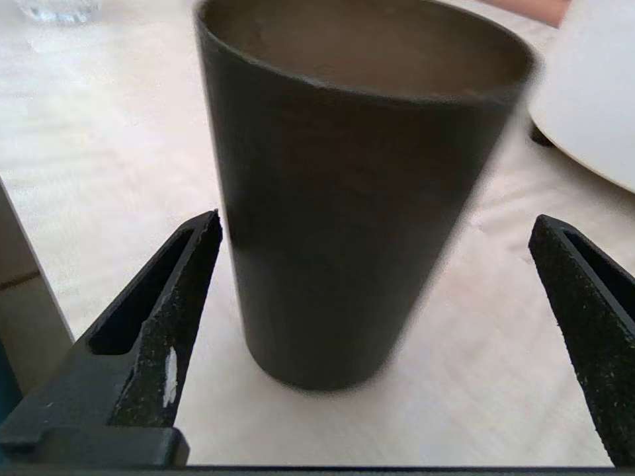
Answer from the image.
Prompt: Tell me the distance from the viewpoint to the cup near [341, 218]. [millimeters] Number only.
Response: 92

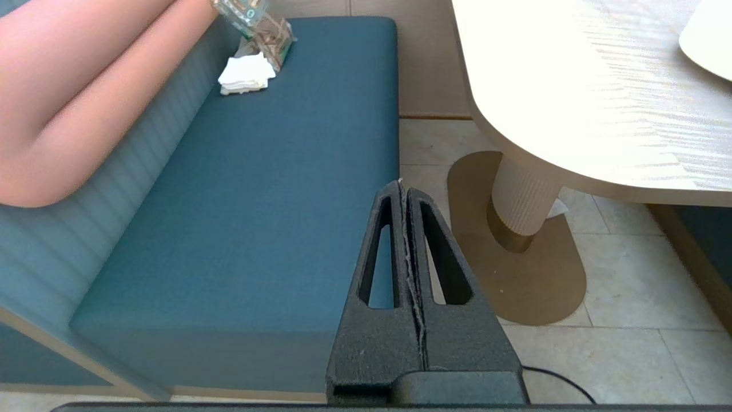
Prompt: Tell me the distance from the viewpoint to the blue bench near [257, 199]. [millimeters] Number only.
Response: 720

